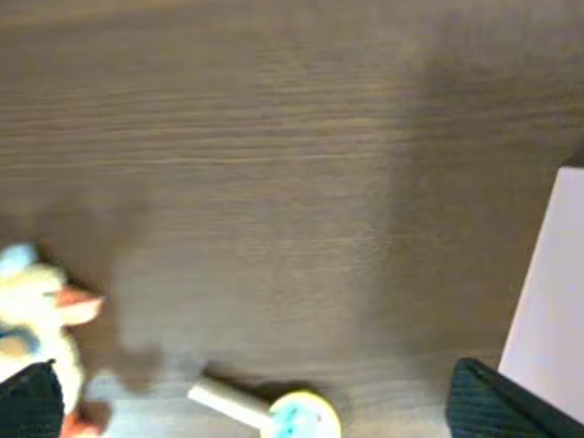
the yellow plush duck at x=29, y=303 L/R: Left
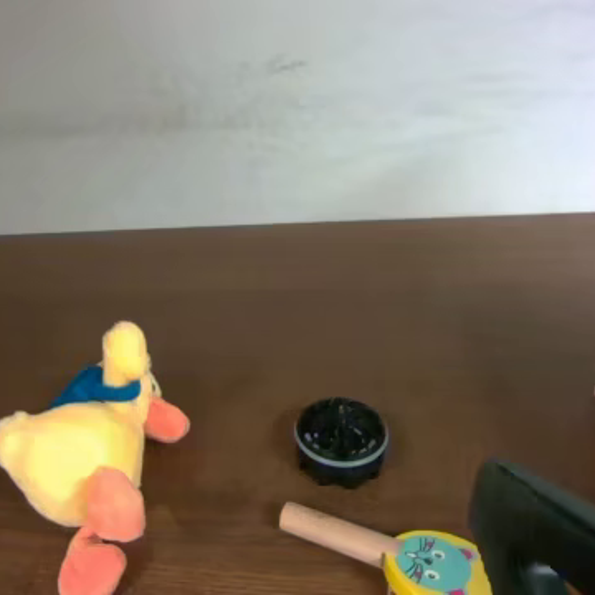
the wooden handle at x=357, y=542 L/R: Right
